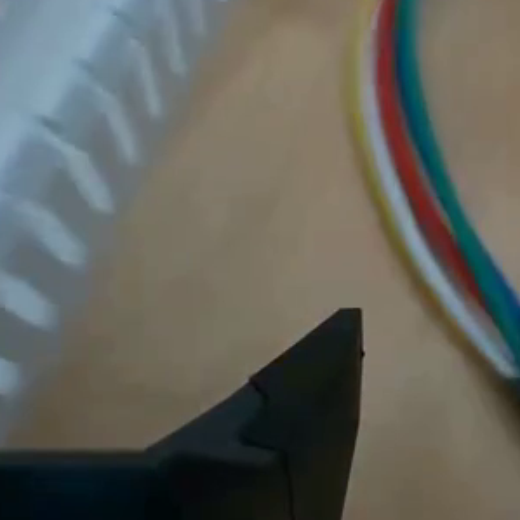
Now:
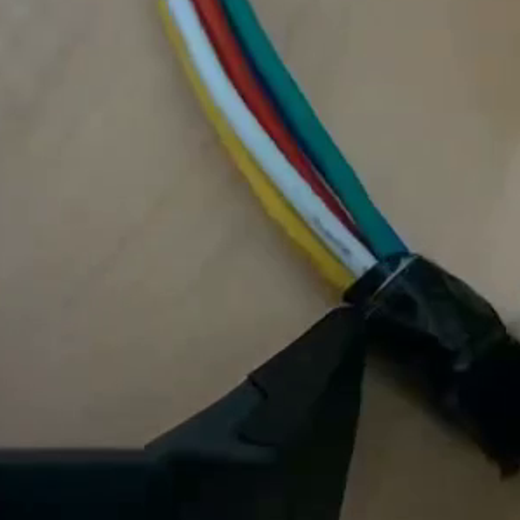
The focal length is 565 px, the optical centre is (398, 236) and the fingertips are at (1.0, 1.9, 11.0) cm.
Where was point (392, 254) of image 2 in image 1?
out of view
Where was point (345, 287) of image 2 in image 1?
[507, 378]
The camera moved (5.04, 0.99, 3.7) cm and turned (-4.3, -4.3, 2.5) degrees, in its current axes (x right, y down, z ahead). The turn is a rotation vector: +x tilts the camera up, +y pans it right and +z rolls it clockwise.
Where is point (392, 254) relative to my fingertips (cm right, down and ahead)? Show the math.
Same point in image 1: out of view, so can't triangulate
Depth: about 10.6 cm
Right of the camera = (x - centre x) * depth / focal length = (392 - 398) * 10.6 / 565 = -0.1 cm
Down from the camera = (y - centre y) * depth / focal length = (254 - 236) * 10.6 / 565 = 0.3 cm
From the fingertips = (right, down, depth) - fingertips = (-0.1, 0.3, 10.6) - (1.0, 1.9, 11.0) = (-1.1, -1.6, -0.4) cm
Between the fingers? maybe
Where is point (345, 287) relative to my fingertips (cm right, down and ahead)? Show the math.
Same point in image 1: (507, 378)
Lens distortion: small
Without the rotation = (507, 378) rotated by (4.3, 4.3, -2.5) degrees = (555, 330)
Disparity in x = 555 - 345 = 210 px
Pixels from centre = 555 - 398 = 157 px
Depth = (focal length * move right - pixels from centre * move ahead) / disparity = (565 * 5.04 - 157 * 3.7) / 210 = (2847.6 - 580.9) / 210 = 2266.7 / 210 = 10.8 cm
Right of the camera = (x - centre x) * depth / focal length = (345 - 398) * 10.8 / 565 = -1.0 cm
Down from the camera = (y - centre y) * depth / focal length = (287 - 236) * 10.8 / 565 = 1.0 cm
From the fingertips = (right, down, depth) - fingertips = (-1.0, 1.0, 10.8) - (1.0, 1.9, 11.0) = (-2.0, -0.9, -0.2) cm
Between the fingers? maybe
